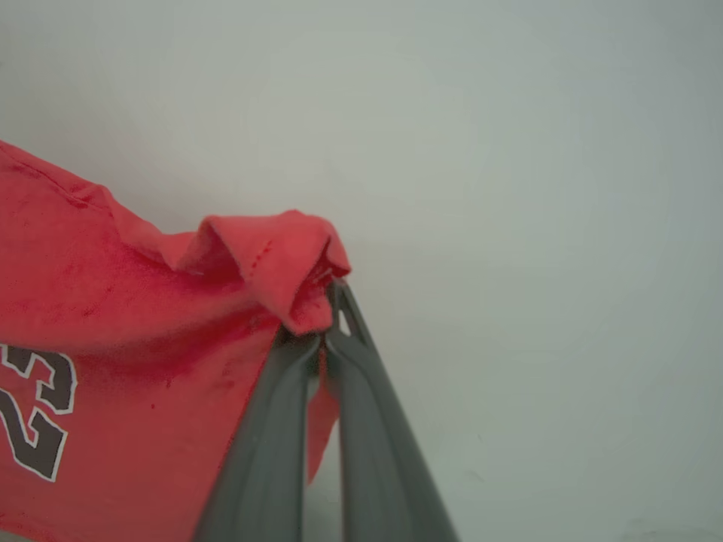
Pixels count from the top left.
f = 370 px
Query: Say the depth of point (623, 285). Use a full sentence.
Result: The camera's distance to point (623, 285) comes out to 0.30m.
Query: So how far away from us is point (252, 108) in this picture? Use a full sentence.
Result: Point (252, 108) sits 0.27m from the camera.
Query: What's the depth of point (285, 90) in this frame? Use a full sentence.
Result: The range from the camera to point (285, 90) is 0.27m.
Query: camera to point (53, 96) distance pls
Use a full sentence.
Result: Point (53, 96) appears at a camera distance of 0.27m.
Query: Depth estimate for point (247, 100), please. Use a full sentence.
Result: The z-distance from the camera to point (247, 100) is 0.26m.
